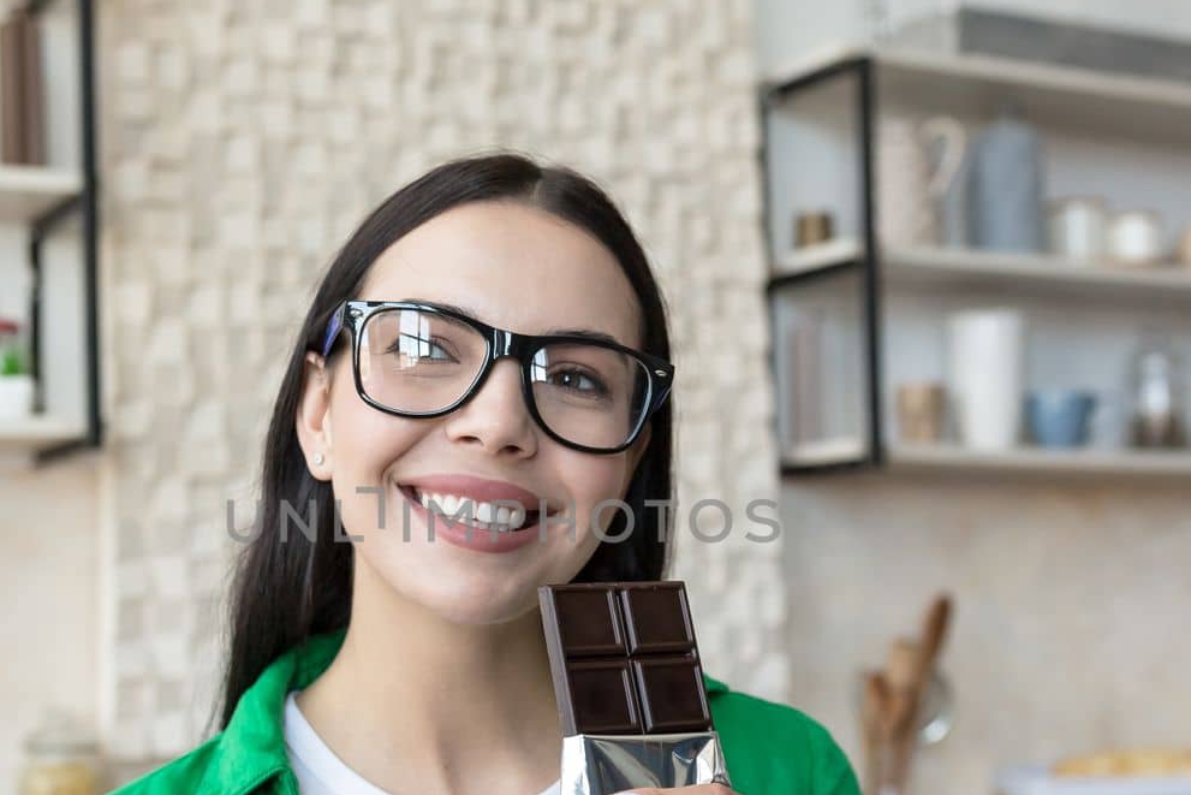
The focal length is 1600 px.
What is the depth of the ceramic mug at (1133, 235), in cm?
282.4
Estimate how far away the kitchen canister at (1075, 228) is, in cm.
279.5
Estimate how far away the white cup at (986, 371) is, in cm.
264.6
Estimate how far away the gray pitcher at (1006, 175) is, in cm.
272.3
